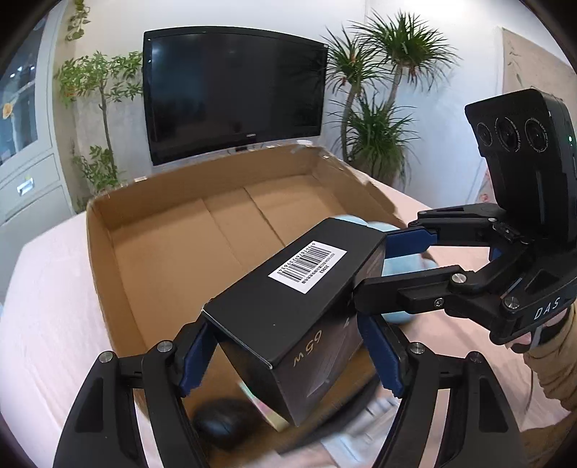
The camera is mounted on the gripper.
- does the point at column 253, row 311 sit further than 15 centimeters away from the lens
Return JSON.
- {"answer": false}
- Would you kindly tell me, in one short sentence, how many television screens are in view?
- There is one television screen in view.
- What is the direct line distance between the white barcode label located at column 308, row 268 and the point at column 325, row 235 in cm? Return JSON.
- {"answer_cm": 3.0}
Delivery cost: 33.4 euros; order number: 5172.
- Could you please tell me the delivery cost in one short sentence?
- The delivery cost is 33.4 euros.
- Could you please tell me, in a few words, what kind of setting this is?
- An indoor room with plants
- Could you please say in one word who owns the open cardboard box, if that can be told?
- Unknown
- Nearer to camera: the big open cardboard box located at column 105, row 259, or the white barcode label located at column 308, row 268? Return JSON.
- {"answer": "white barcode label"}
